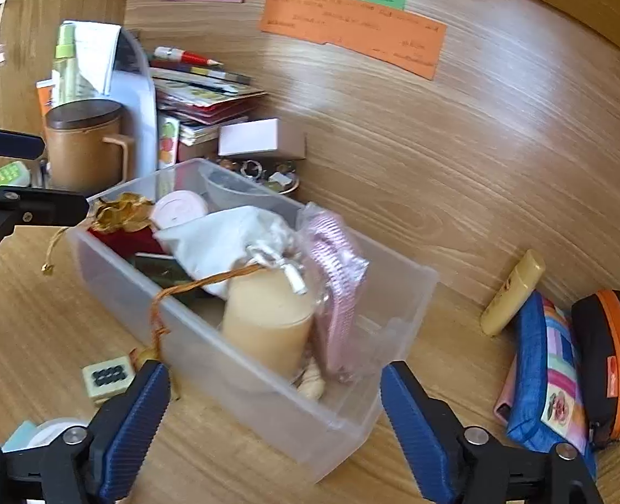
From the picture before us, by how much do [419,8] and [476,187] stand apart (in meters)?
0.19

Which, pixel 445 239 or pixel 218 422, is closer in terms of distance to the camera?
pixel 218 422

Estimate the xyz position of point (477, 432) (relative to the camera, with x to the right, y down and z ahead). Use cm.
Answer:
(4.4, 4.4, 7.1)

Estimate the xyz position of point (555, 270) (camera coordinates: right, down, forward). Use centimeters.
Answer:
(28.0, 1.3, 31.3)

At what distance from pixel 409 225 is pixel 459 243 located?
6.1 centimetres

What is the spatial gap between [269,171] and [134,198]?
6.70 inches

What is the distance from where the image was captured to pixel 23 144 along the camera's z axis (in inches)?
6.68

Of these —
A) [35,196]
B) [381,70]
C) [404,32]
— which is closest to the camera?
[35,196]

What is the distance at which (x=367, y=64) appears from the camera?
1.048ft

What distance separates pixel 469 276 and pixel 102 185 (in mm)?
430

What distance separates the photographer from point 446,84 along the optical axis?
0.966 ft

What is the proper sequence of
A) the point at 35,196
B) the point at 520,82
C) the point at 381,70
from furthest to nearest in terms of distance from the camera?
1. the point at 381,70
2. the point at 520,82
3. the point at 35,196

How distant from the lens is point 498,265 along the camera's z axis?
0.35 meters

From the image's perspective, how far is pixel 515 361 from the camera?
11.07 inches

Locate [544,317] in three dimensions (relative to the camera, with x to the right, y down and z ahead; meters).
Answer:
(0.234, 0.058, 0.275)

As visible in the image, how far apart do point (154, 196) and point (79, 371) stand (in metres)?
0.17

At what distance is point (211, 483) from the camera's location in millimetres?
161

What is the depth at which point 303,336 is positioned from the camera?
0.20 m

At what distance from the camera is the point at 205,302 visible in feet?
0.88

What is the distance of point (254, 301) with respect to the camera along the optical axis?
19.6 centimetres

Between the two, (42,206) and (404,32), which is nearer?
(42,206)

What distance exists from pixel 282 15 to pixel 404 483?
1.506ft
